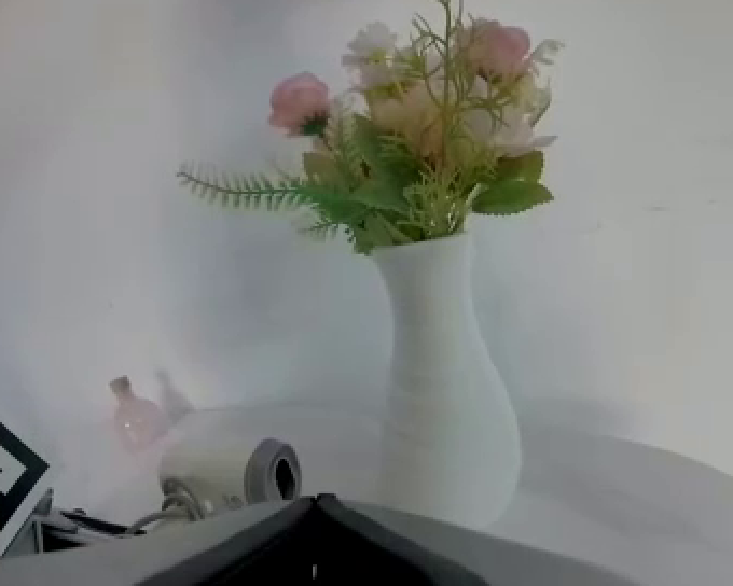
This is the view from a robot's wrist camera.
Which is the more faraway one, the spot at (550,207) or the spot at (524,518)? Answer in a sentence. Looking at the spot at (550,207) and the spot at (524,518), the one further back is the spot at (550,207).
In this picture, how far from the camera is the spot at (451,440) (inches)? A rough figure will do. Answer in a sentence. The camera sees the spot at (451,440) at a depth of 7 inches.
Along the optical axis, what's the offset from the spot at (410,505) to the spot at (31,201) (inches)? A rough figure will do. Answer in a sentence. Relative to the camera, the spot at (31,201) is deeper than the spot at (410,505) by 9 inches.
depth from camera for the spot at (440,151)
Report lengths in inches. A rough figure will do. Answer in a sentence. The distance between the lens and the spot at (440,151) is 6 inches.
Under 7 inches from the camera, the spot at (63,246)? No
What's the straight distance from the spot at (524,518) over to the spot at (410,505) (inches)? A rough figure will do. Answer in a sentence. Taking depth into account, the spot at (524,518) and the spot at (410,505) are 4 inches apart.
